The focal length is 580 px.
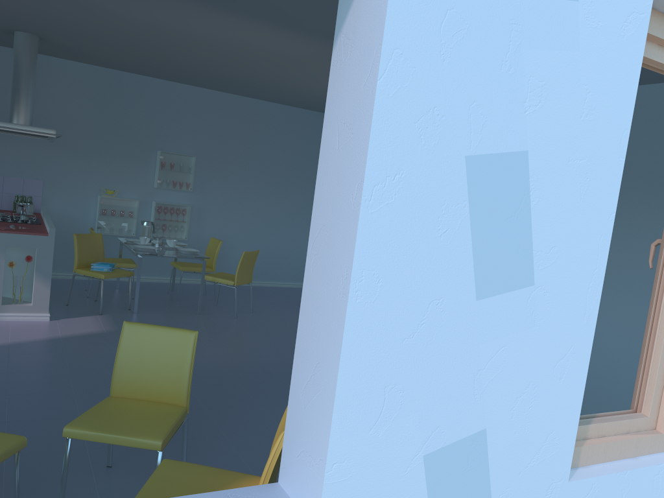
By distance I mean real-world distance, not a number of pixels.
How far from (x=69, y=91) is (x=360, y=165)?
21.1 ft

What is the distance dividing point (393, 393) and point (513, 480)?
475 millimetres

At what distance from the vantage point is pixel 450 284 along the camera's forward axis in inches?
48.7

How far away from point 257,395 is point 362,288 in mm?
2910

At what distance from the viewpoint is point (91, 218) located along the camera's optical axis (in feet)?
22.4

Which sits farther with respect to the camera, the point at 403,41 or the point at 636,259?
the point at 636,259

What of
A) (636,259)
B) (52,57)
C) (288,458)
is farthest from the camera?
(52,57)

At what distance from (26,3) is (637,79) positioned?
4396 millimetres

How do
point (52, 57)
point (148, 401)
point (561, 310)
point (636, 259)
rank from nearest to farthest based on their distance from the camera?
point (561, 310)
point (148, 401)
point (636, 259)
point (52, 57)

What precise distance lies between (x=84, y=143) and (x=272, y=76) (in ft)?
8.11

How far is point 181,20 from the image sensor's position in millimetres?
4194

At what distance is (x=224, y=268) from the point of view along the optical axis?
771 centimetres

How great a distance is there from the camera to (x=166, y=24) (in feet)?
14.3

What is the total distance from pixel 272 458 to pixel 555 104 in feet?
3.97

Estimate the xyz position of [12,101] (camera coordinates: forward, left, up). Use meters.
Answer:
(5.36, 2.98, 1.37)

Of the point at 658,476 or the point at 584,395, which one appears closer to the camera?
the point at 658,476

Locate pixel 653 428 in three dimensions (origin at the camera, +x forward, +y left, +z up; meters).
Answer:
(1.84, -1.03, -0.57)

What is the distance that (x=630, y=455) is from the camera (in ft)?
5.74

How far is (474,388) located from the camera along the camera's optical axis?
1316 mm

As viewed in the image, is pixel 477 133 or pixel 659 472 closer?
pixel 477 133

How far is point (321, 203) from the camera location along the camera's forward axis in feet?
4.07

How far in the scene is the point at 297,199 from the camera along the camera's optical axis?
26.5 feet

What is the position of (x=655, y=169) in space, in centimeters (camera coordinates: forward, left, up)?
(411, -231, 57)
